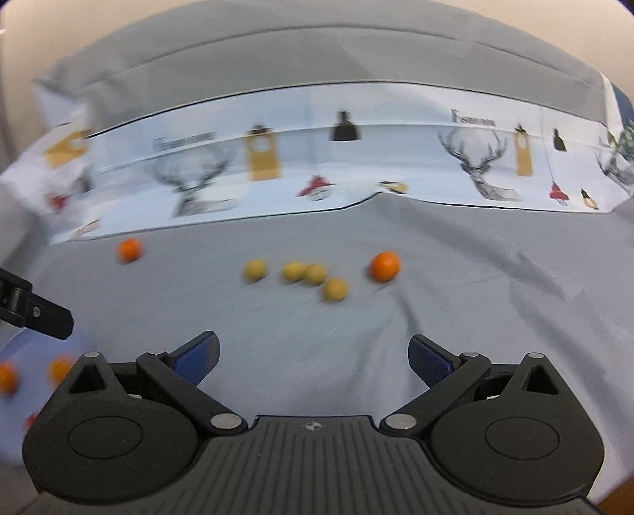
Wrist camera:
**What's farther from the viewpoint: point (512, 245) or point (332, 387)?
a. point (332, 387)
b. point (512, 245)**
b

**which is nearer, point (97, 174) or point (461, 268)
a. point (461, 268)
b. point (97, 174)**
a

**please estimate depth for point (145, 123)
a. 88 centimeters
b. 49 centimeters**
b

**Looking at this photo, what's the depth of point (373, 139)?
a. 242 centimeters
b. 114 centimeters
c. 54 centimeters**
c

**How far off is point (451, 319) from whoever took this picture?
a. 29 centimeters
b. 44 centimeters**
a

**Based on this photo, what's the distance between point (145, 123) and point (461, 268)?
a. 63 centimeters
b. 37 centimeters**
a

